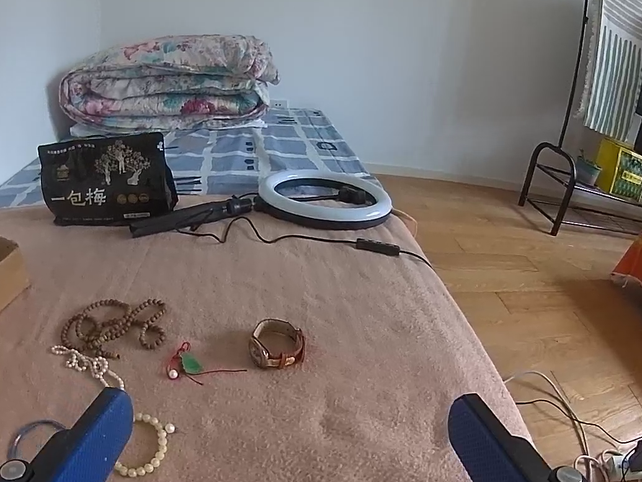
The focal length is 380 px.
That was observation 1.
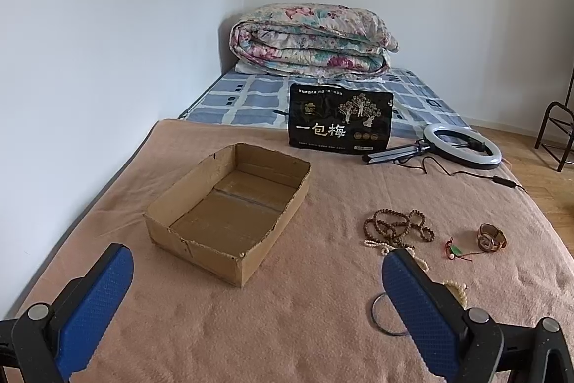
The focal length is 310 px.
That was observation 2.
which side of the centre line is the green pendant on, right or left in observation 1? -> left
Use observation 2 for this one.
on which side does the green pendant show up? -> right
